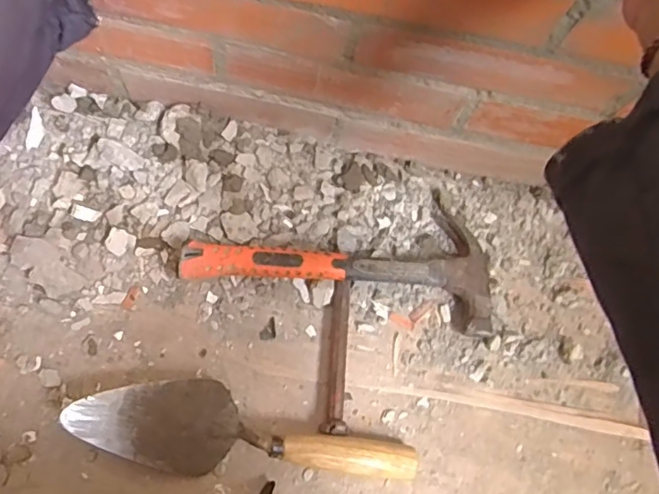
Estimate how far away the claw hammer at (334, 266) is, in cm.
57.0
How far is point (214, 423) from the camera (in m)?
0.475
